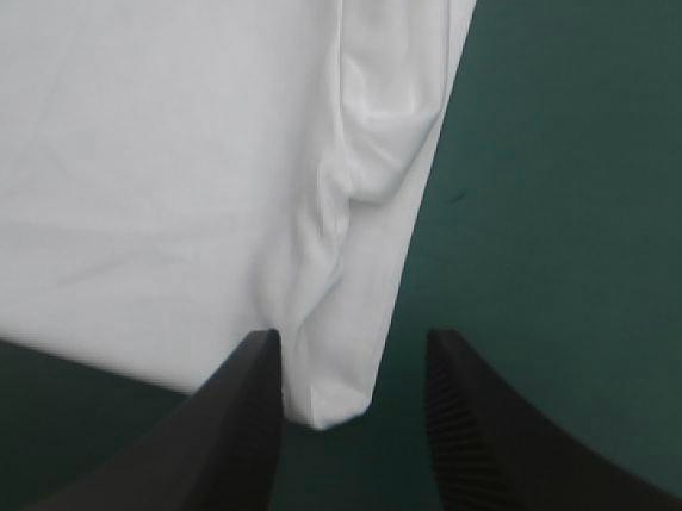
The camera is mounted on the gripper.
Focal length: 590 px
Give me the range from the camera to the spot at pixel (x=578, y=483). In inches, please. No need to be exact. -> The camera is 3 in from the spot at pixel (x=578, y=483).
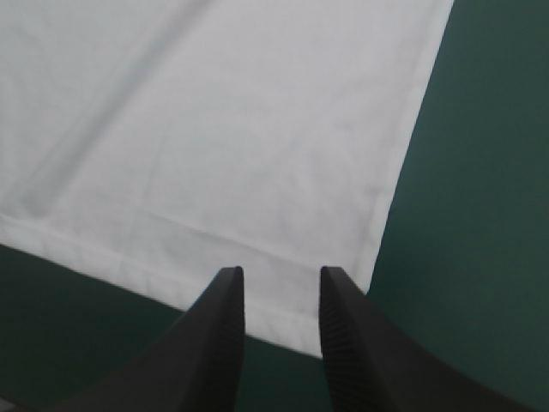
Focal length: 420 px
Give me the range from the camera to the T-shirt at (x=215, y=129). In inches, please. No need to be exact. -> The camera is 11 in from the T-shirt at (x=215, y=129).
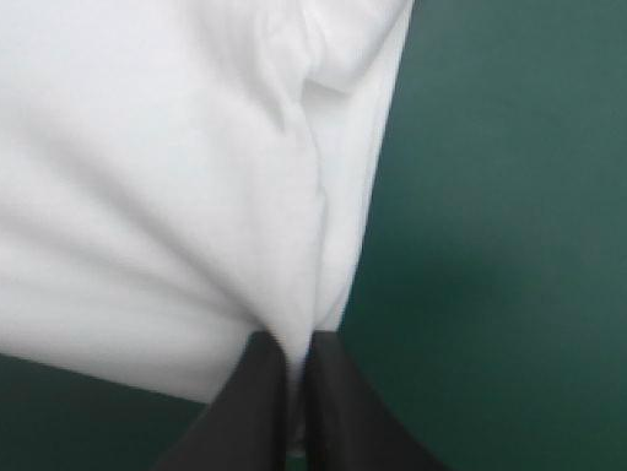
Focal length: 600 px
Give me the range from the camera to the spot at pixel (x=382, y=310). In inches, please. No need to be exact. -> The camera is 7 in from the spot at pixel (x=382, y=310).
